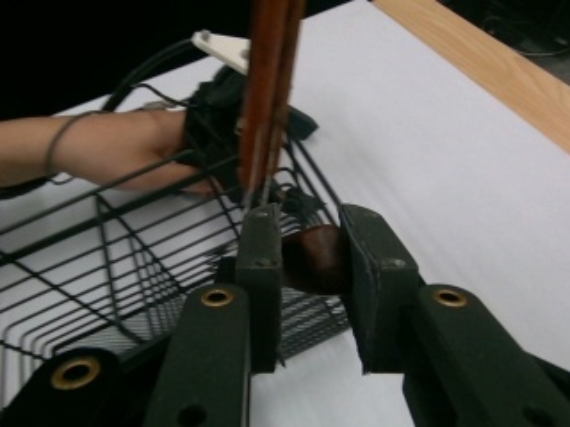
Point to a dark reddish-brown handle. If it isn't there, say "unknown".
(312, 258)
Quick sanity check: the point at (556, 294) more than 0.2 m out from the camera? (yes/no)
Yes
